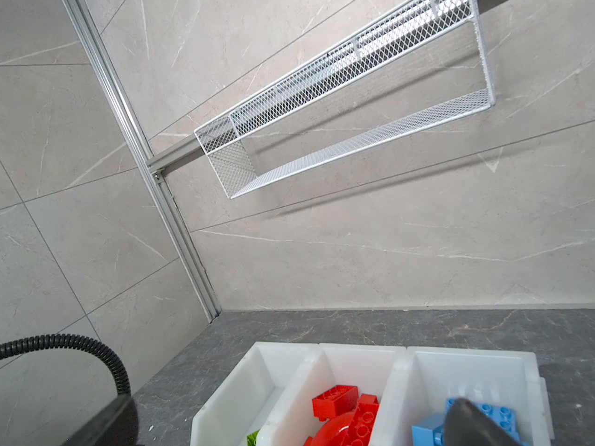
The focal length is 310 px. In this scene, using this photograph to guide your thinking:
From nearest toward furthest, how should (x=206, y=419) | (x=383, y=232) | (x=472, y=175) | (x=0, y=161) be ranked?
(x=206, y=419) → (x=472, y=175) → (x=383, y=232) → (x=0, y=161)

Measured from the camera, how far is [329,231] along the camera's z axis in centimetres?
63.8

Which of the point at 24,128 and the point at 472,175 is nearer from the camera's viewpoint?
the point at 472,175

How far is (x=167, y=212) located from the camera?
0.86m

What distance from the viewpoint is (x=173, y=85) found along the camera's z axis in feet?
2.35

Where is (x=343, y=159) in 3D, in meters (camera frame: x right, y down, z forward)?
(0.082, -0.106, 0.570)

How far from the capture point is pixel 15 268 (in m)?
0.60

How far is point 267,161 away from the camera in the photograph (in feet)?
2.14

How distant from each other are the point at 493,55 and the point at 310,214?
378 millimetres

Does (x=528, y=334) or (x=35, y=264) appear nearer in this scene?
(x=528, y=334)

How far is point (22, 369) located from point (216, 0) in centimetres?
75.0

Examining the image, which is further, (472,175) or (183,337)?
(183,337)

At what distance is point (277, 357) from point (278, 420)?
138 millimetres

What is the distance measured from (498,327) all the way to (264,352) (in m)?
0.34

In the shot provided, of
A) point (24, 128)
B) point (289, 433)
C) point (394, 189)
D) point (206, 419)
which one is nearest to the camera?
point (289, 433)

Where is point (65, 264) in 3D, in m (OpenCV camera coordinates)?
(-0.504, 0.085, 0.672)

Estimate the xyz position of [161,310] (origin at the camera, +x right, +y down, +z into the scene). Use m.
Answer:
(-0.360, 0.217, 0.815)

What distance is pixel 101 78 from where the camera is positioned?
0.80m

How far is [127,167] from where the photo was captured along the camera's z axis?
32.19 inches

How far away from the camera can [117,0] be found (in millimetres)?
718

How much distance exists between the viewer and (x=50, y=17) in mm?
737

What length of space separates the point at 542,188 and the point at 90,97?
3.106ft

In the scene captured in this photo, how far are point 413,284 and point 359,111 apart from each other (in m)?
0.31
